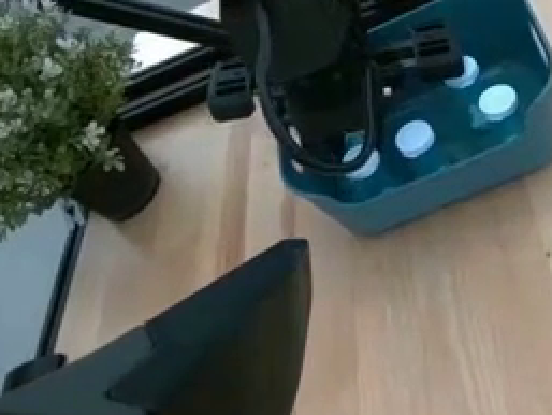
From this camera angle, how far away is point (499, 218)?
46.8 cm

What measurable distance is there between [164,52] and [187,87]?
9.6cm

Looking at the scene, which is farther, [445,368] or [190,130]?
[190,130]

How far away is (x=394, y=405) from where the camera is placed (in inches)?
17.21

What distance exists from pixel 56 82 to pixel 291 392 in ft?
1.68

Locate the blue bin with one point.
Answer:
(439, 125)

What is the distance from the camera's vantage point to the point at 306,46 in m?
0.38

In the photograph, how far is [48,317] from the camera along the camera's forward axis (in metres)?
0.67

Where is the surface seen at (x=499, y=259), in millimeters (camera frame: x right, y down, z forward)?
(149, 35, 451)

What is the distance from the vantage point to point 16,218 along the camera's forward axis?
1.953 feet

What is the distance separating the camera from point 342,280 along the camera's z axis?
515 mm

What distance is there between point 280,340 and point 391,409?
0.37 meters

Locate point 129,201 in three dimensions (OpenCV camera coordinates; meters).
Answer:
(-0.128, -0.008, 0.676)

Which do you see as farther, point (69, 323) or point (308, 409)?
point (69, 323)

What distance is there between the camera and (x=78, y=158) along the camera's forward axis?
58.9 cm

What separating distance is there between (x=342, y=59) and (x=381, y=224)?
134mm

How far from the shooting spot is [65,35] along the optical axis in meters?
0.59

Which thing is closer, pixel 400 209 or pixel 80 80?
pixel 400 209
